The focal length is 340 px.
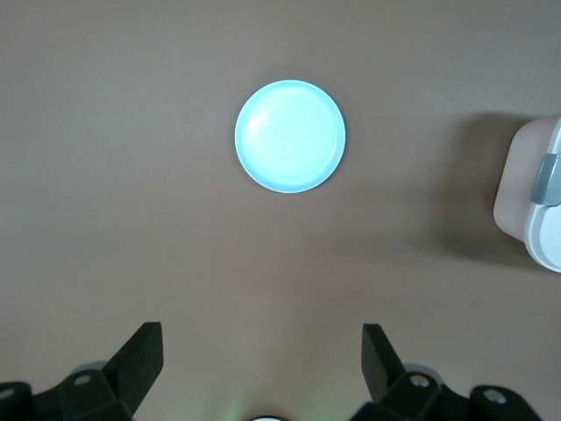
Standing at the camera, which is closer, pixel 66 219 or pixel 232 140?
pixel 232 140

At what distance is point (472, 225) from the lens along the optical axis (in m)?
0.598

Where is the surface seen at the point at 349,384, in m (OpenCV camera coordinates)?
(0.131, 0.339, 0.672)

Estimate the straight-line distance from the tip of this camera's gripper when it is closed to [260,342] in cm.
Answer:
53.5

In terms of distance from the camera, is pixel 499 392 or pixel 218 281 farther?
pixel 218 281

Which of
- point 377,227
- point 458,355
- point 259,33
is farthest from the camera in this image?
point 458,355

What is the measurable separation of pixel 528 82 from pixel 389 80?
0.730 feet

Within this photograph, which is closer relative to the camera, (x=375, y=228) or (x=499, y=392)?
(x=499, y=392)

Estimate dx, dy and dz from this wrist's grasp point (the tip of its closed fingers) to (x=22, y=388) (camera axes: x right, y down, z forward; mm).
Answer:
(-67, -11, -64)

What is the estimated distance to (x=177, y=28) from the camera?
559mm

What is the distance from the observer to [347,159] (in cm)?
58.7

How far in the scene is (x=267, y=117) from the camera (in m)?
0.572

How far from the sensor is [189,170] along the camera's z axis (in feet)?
1.983

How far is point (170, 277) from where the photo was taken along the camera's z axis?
0.646 meters

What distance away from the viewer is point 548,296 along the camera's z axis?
61.6 centimetres

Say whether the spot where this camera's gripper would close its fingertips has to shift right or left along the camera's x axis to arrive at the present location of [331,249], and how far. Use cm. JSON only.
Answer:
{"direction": "right", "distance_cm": 9.9}

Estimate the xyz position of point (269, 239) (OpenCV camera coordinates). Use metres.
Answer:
(-0.025, 0.045, 0.622)

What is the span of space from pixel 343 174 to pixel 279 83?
0.612ft

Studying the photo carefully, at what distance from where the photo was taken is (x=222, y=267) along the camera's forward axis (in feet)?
2.090

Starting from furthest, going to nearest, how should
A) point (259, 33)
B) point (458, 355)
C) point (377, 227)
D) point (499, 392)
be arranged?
1. point (458, 355)
2. point (377, 227)
3. point (259, 33)
4. point (499, 392)

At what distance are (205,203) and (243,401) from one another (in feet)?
1.361

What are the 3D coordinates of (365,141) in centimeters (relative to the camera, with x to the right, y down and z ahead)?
(14.1, -12.4, 57.9)

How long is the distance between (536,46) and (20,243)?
96.9 cm

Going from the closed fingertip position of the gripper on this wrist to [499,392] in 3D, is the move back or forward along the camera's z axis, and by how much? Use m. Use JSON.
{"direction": "back", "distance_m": 0.069}

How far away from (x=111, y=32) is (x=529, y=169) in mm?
689

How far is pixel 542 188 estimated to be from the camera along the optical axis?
1.419ft

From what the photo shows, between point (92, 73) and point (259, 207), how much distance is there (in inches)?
14.53
